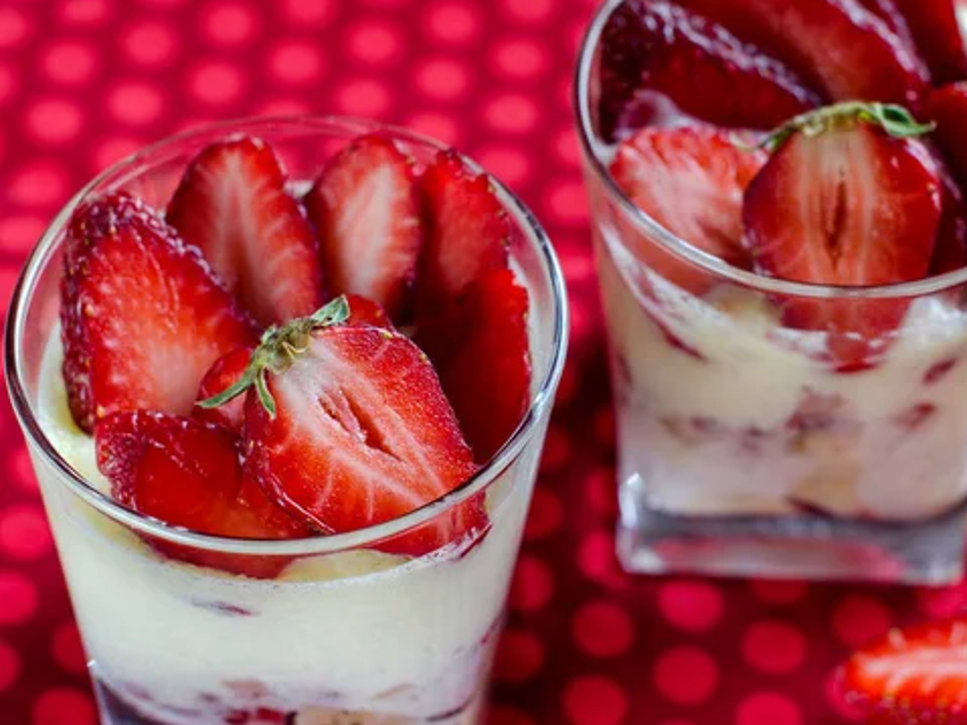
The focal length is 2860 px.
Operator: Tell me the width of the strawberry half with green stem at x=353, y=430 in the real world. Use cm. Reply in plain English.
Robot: I'd estimate 2.5 cm.
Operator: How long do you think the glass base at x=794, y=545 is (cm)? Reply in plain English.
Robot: It comes to about 5.4 cm.
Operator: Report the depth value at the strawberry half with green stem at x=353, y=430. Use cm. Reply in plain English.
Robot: Close to 34.6 cm.
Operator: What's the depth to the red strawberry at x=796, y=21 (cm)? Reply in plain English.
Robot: It's roughly 41.0 cm from the lens.
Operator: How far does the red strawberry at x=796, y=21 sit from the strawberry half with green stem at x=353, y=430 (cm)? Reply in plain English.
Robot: Just about 10.3 cm.
